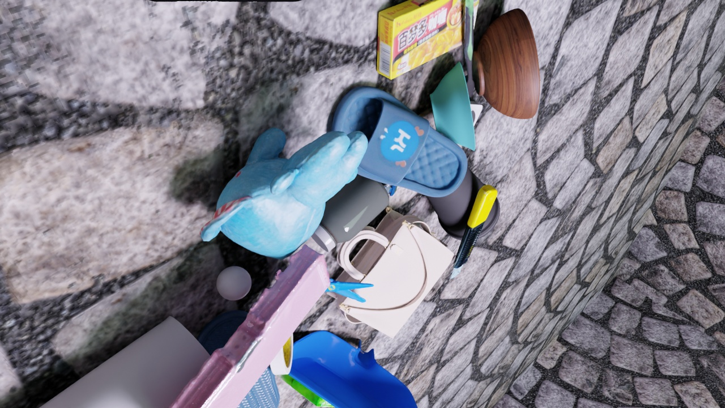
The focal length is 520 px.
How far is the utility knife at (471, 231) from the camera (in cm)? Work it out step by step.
Edges: (491, 185), (451, 278)
Real size across the view: about 15.9 cm
Size in the image = sqrt((491 - 451)^2 + (278 - 185)^2) = 101 px
Distance = focal length * real size / size in the image = 520 * 15.9 / 101 = 81.9 cm
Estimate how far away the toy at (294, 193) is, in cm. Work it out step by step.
Edges: (202, 240), (365, 137)
Real size across the view: about 19.7 cm
Size in the image = sqrt((365 - 202)^2 + (240 - 137)^2) = 193 px
Distance = focal length * real size / size in the image = 520 * 19.7 / 193 = 53.1 cm
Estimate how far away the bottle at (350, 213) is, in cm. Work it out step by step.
Edges: (315, 242), (381, 183)
Real size across the view: about 11.5 cm
Size in the image = sqrt((381 - 315)^2 + (242 - 183)^2) = 89 px
Distance = focal length * real size / size in the image = 520 * 11.5 / 89 = 67.2 cm
